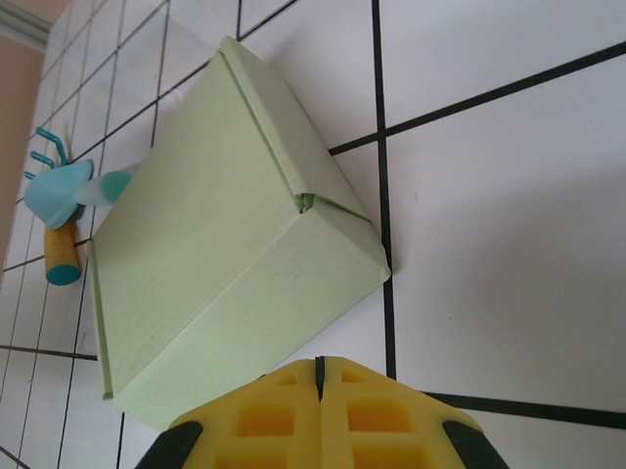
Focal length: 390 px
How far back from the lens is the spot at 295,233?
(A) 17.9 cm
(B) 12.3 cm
(B) 12.3 cm
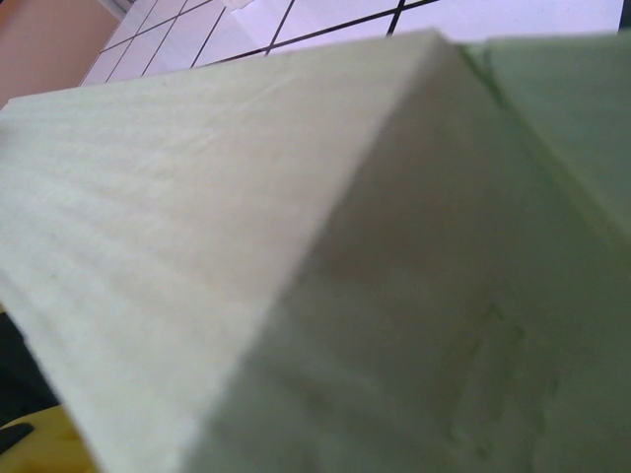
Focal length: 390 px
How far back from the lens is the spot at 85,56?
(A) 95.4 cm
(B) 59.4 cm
(B) 59.4 cm
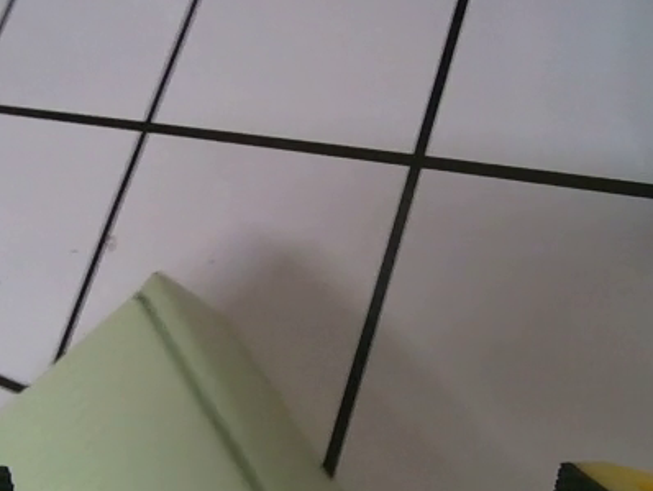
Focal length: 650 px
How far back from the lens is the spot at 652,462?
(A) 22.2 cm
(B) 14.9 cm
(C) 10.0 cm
(B) 14.9 cm
